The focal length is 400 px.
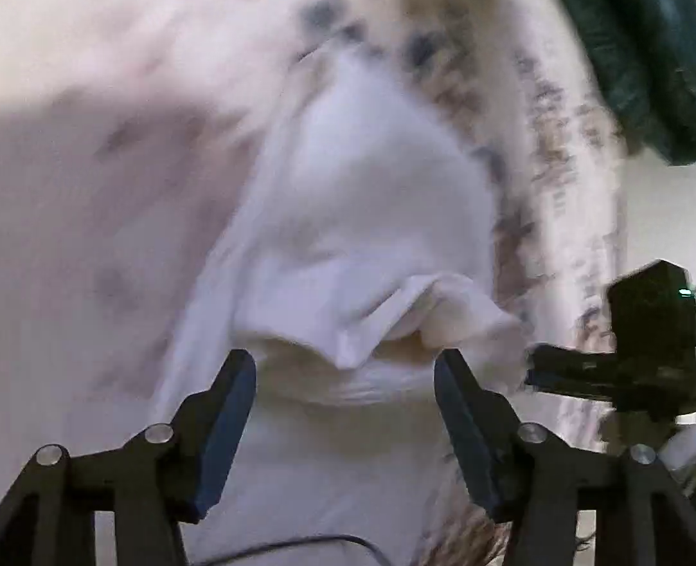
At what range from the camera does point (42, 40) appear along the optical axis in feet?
0.312

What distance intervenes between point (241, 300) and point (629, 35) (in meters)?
0.825

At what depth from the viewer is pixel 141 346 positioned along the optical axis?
13.9 centimetres

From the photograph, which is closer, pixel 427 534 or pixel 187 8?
pixel 187 8

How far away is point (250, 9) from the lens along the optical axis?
15.8 cm

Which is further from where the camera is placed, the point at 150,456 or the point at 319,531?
the point at 319,531

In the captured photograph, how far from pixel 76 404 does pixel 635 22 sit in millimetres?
898

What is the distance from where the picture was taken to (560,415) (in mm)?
532

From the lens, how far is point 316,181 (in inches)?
6.96

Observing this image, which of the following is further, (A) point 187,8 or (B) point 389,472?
(B) point 389,472

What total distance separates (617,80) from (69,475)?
927 millimetres

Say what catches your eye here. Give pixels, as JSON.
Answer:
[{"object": "patterned bedspread", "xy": [18, 73]}]

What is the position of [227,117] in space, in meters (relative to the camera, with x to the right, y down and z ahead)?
(-0.053, -0.072, 0.157)

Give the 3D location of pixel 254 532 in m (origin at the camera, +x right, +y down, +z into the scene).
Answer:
(-0.047, 0.131, 0.172)

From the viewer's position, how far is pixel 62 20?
9.8 cm

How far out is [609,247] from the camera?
0.732 metres

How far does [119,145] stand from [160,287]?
5.8 centimetres

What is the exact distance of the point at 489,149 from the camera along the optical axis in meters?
0.323
